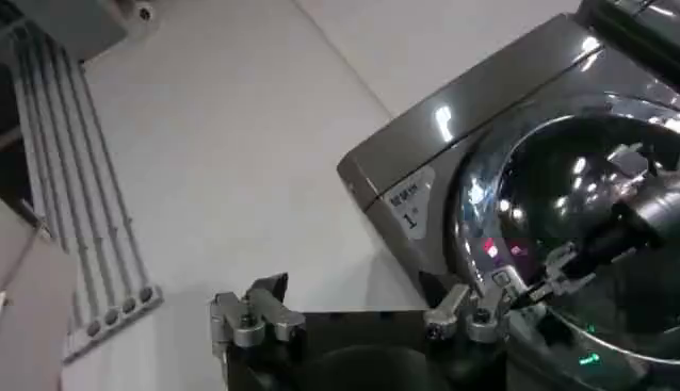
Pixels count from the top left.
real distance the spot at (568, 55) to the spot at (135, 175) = 208 cm
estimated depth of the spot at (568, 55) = 79 cm
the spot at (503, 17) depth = 180 cm
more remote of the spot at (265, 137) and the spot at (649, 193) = The spot at (265, 137)
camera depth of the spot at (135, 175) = 200 cm
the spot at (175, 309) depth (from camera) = 163 cm
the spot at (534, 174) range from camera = 71 cm
